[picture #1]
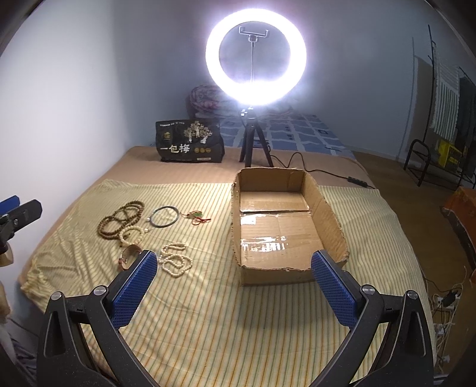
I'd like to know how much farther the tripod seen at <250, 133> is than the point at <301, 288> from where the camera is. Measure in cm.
22.5 cm

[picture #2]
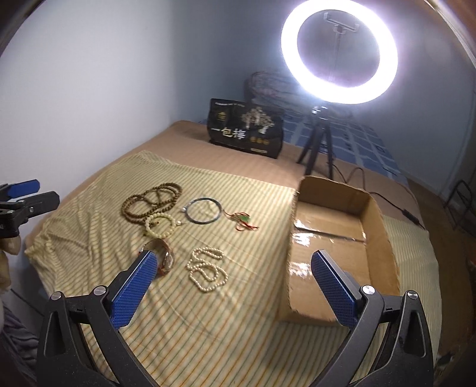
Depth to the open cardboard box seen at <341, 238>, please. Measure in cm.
28.9 cm

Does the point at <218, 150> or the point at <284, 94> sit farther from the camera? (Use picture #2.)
The point at <284, 94>

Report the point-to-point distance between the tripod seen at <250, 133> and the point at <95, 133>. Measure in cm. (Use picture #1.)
56.1 cm

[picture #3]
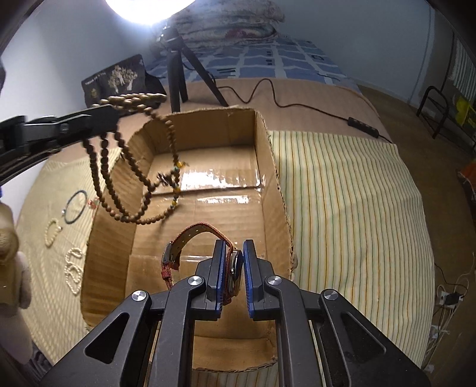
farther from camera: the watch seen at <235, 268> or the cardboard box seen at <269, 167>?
The cardboard box

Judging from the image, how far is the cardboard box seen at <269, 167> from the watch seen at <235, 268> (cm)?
10.1 cm

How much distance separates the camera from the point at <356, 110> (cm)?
31.0 cm

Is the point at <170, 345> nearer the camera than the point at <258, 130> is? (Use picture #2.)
Yes

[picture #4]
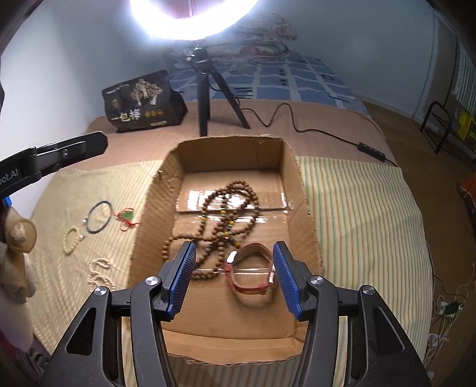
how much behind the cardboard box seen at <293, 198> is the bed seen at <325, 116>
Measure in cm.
17.7 cm

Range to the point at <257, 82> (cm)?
60.0 cm

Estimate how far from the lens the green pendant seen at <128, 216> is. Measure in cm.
26.2 cm

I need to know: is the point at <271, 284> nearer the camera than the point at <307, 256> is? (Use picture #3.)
Yes

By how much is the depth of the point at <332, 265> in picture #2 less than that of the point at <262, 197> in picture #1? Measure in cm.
34.1 cm

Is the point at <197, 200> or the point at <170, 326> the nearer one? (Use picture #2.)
The point at <170, 326>

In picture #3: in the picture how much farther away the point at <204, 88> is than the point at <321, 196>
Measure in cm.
19.8 cm

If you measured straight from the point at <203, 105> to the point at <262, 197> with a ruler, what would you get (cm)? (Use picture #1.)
100.1 cm

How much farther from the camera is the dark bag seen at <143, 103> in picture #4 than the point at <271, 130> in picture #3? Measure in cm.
9.2 cm

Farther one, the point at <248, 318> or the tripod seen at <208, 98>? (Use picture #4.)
The tripod seen at <208, 98>

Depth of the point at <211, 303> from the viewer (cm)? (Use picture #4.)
17.6 cm

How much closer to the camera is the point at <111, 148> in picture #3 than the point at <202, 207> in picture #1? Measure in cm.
10.2 cm

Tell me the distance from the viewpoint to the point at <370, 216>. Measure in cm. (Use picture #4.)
21.7 cm

